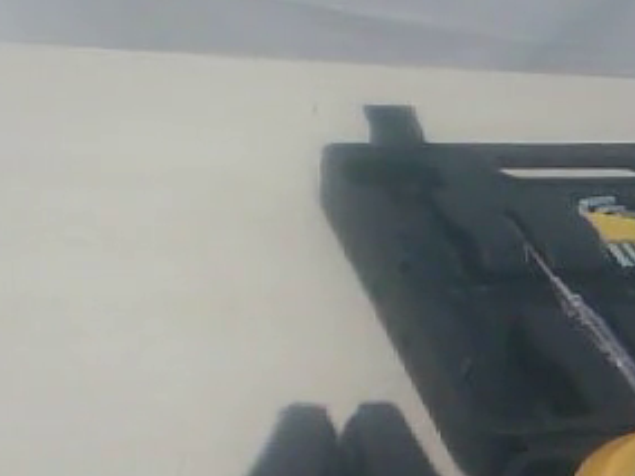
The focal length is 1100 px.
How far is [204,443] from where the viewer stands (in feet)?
1.300

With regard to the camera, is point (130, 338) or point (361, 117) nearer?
point (130, 338)

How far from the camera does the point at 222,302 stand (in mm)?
468

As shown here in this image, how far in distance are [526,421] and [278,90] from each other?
311 mm

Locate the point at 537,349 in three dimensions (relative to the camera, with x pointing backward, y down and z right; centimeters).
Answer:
(-42.9, 4.4, 8.6)

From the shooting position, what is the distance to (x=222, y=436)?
40.1 centimetres

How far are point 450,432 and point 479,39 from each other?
0.684 meters

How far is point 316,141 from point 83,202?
0.144m

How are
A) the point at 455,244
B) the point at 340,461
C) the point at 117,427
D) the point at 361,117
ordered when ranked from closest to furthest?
the point at 340,461 → the point at 117,427 → the point at 455,244 → the point at 361,117

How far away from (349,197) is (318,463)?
0.422 metres

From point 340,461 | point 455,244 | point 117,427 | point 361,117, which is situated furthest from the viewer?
point 361,117

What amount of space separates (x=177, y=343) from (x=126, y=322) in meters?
0.023

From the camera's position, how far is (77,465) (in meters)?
0.378

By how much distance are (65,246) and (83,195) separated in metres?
0.044

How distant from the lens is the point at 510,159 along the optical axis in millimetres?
570

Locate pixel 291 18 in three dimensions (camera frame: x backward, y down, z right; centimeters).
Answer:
(-97.9, -19.6, -2.3)

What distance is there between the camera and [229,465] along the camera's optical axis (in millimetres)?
389

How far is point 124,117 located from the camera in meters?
0.589

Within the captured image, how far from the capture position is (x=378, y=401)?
413 millimetres

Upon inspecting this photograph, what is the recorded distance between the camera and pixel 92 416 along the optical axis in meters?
0.399

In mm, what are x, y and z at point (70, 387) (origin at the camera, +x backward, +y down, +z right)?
(-410, 55, -91)

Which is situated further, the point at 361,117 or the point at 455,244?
the point at 361,117

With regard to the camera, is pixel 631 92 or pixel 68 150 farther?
pixel 631 92
